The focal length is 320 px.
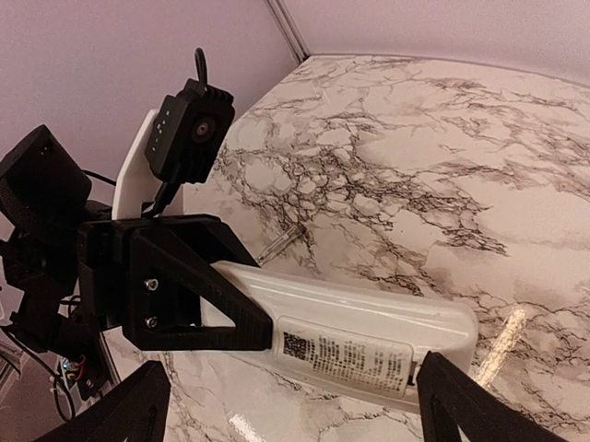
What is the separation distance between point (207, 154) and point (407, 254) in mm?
214

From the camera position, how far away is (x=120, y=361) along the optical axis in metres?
0.369

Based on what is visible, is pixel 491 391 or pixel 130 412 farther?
pixel 491 391

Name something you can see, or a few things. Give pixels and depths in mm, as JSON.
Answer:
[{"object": "remote control", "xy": [369, 336], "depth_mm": 107}, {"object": "thin pale strip", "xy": [279, 242], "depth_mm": 376}]

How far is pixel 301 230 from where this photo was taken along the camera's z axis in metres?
0.370

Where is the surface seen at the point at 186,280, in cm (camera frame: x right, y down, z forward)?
(-4.6, 2.8, 13.7)

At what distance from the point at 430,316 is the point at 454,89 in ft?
1.406

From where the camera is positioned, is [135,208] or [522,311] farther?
[522,311]

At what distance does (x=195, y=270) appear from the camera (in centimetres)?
13.7

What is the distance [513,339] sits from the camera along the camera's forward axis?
0.651 ft

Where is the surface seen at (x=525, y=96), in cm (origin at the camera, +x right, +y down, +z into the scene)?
(33.2, -17.1, 33.4)

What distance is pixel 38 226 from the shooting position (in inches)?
6.70

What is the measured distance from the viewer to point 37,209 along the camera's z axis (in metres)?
0.164

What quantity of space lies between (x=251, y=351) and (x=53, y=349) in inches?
16.16

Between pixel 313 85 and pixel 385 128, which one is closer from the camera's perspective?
pixel 385 128

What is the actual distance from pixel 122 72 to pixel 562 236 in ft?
2.338

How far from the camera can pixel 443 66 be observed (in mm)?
448

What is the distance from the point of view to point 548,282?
207 mm
